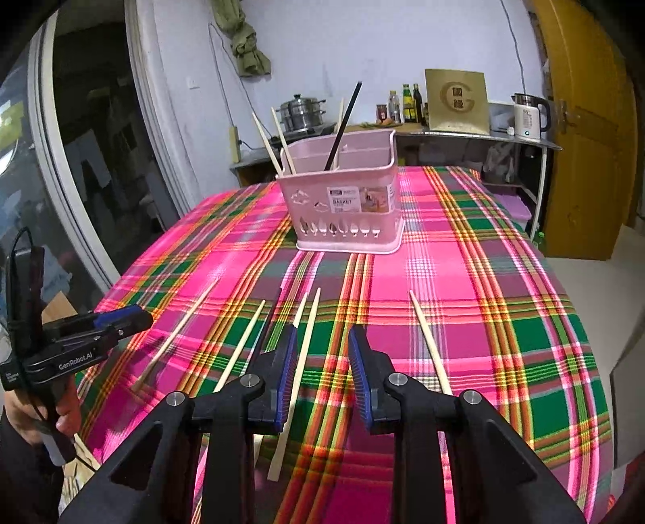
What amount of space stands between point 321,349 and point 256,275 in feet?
0.499

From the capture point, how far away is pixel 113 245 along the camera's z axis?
89.97 inches

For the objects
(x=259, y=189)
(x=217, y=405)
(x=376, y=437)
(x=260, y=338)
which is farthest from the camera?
(x=259, y=189)

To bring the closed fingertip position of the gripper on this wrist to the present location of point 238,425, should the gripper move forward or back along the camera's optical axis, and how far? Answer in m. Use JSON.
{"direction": "back", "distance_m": 0.073}

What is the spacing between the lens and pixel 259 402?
0.224 feet

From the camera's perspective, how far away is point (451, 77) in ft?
2.340

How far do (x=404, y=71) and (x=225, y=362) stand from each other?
1.654 metres

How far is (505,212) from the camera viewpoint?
322 mm

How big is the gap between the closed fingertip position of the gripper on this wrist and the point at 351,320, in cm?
10.4

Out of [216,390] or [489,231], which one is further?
[489,231]

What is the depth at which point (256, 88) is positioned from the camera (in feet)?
4.560

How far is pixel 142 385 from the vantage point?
203 millimetres

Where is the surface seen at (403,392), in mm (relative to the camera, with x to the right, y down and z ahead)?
(26, 39, 69)

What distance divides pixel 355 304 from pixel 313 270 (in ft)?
0.269

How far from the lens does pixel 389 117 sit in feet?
4.195

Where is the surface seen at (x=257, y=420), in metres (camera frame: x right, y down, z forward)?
(-0.018, 0.044, 0.061)

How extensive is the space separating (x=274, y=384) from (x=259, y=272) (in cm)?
25.7

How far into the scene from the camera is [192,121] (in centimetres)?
100.4

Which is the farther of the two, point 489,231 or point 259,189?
point 259,189

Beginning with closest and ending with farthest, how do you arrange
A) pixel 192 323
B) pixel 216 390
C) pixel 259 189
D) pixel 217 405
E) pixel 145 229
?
pixel 217 405 → pixel 216 390 → pixel 192 323 → pixel 259 189 → pixel 145 229

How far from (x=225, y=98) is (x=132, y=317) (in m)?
1.498

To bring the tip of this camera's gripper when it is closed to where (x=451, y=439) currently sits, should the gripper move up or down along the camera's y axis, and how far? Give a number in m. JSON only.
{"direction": "down", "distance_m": 0.017}

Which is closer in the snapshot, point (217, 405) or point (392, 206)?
point (217, 405)

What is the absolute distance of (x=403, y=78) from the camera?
3.624ft

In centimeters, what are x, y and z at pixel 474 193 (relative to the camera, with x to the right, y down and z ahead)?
(28.7, -14.4, 38.5)

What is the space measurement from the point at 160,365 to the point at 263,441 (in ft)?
0.524

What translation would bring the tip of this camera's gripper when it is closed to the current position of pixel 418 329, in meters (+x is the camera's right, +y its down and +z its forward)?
(0.084, 0.015, 0.074)
